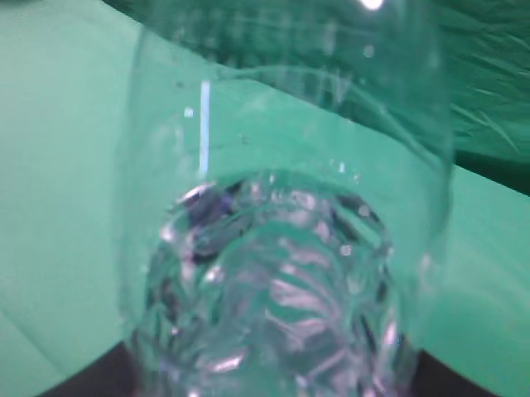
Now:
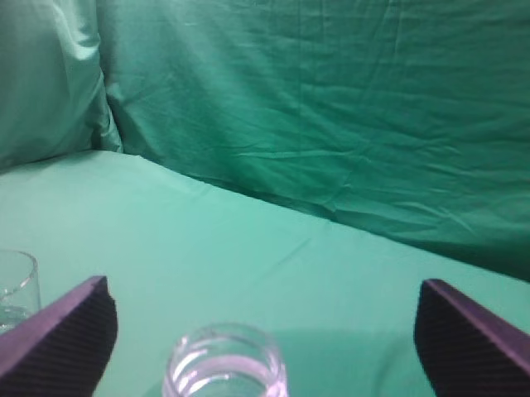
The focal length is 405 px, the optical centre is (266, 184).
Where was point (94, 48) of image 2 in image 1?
out of view
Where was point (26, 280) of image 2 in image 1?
out of view
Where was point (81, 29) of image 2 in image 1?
out of view
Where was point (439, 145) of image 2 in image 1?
[502, 33]
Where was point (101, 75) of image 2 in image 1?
out of view
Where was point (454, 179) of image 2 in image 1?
[509, 79]
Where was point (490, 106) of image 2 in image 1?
out of view
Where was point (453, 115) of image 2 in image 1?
out of view
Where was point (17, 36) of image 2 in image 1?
out of view
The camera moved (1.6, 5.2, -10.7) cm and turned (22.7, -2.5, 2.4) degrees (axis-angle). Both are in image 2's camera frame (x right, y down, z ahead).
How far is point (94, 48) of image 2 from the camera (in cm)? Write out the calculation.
In image 1: out of view, so can't triangulate
Estimated depth ≈ 79.7 cm
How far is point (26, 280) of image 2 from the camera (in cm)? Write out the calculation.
In image 1: out of view, so can't triangulate
Estimated depth ≈ 31.8 cm
